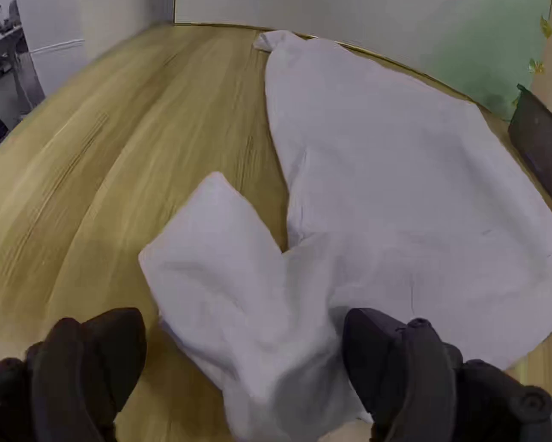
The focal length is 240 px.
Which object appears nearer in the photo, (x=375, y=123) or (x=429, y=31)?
(x=375, y=123)

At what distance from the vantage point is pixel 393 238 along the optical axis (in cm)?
16.2

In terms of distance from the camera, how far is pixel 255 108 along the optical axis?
0.754 ft

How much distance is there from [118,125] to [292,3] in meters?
0.507

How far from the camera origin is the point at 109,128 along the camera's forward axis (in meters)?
0.179

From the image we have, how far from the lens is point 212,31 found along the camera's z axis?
1.244 ft

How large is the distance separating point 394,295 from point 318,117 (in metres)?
0.178

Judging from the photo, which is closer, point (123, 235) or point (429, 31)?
point (123, 235)

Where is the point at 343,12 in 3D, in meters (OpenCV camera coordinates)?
(0.179, -0.487, 0.428)

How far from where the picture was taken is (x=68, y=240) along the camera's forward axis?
118 millimetres

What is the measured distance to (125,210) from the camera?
13.9cm

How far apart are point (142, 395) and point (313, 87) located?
0.323 m

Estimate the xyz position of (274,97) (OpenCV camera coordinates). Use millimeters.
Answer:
(1, -132, 239)

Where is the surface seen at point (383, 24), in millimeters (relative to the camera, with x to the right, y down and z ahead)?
(286, -478, 441)

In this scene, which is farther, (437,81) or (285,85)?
(437,81)

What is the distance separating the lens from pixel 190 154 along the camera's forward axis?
0.583ft

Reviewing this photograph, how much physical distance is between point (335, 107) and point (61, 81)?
48.1 centimetres

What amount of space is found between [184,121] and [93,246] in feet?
0.450

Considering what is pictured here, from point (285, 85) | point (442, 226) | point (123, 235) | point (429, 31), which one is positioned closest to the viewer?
point (123, 235)

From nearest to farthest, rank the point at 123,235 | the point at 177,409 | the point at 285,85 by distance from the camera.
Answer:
1. the point at 177,409
2. the point at 123,235
3. the point at 285,85

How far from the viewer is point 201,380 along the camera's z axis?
0.098 m

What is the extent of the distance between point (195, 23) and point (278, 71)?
342mm

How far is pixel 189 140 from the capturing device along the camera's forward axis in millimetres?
186
